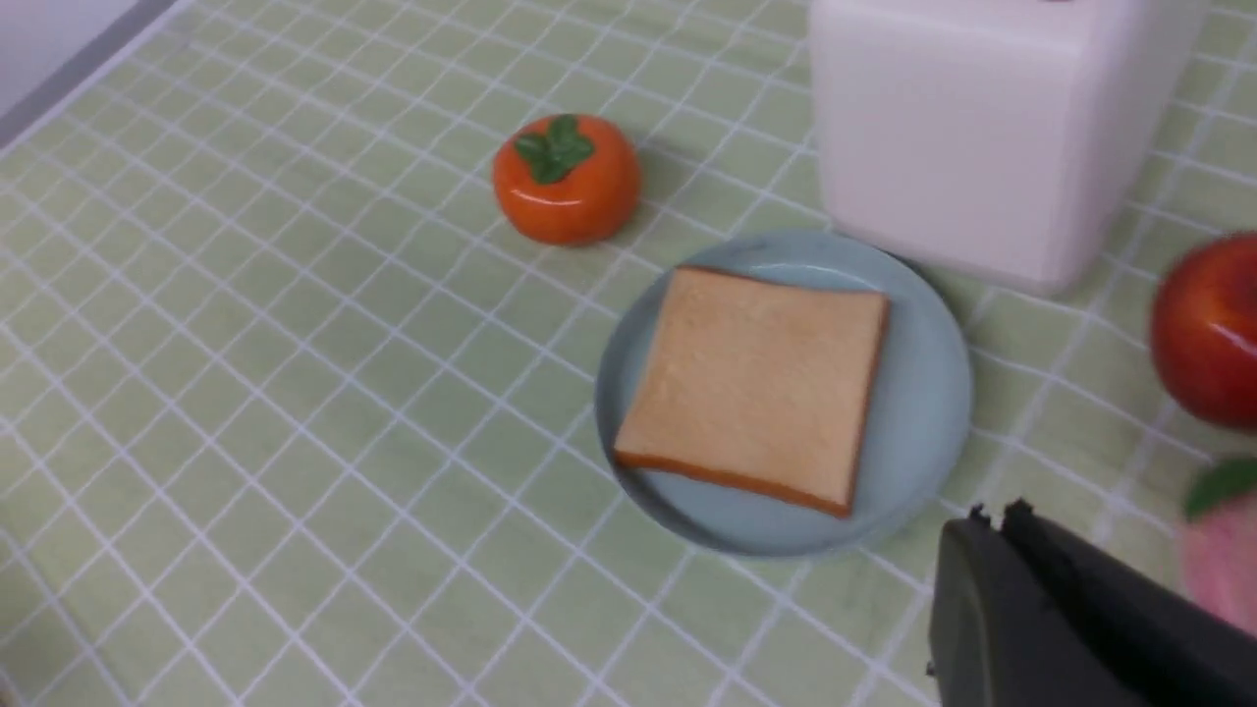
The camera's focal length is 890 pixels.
> Seen from the camera, which is farther off, the plate or the orange persimmon? Answer in a sentence.
Of the pair the plate and the orange persimmon, the one farther out is the orange persimmon.
> how wide would u say the orange persimmon is
I need it in centimeters. Answer in a sentence.
The true width of the orange persimmon is 8.7 cm.
